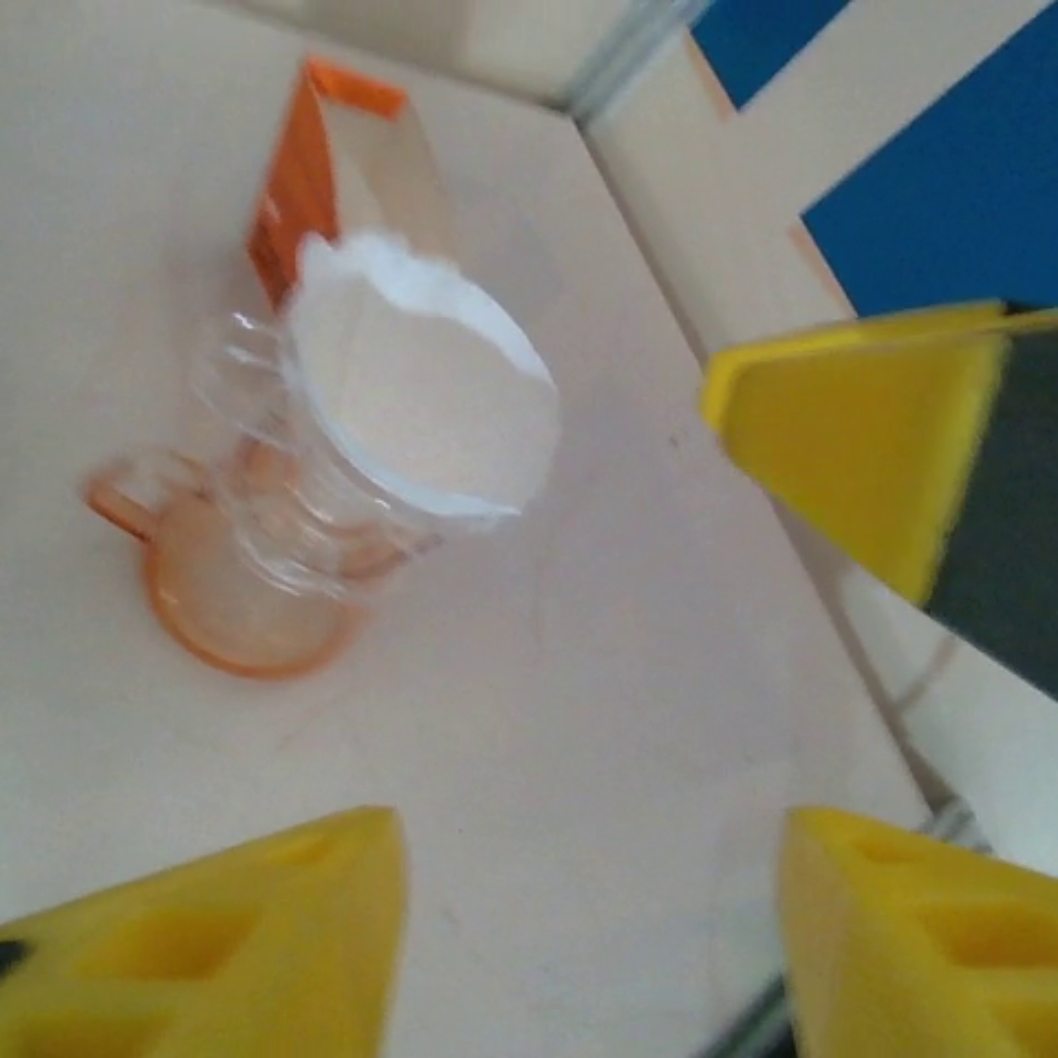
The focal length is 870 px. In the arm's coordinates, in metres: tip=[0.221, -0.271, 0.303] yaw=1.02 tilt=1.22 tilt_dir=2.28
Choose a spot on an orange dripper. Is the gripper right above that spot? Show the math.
Orange dripper: at (236, 607)
Where the gripper would land: below the picture
Error right in the picture ≈ 0.020 m
Error up in the picture ≈ 0.168 m
Picture right, in the arm's axes = (cos(yaw), sin(yaw)) = (cos(1.02), sin(1.02)) = (0.523, 0.852)
Picture up, in the arm's axes = (-sin(yaw), cos(yaw)) = (-0.852, 0.523)
Move = error right × picture right + error up × picture up = 0.020 × (0.523, 0.852) + 0.168 × (-0.852, 0.523) = (-0.133, 0.105) m
New position = tip + move = (0.221, -0.271) + (-0.133, 0.105) = (0.088, -0.166) m
Length of the move = √((-0.133)² + 0.105²) = 0.169 m
Lined up (within 0.02 m)? 0.169 ≥ 0.02, so no
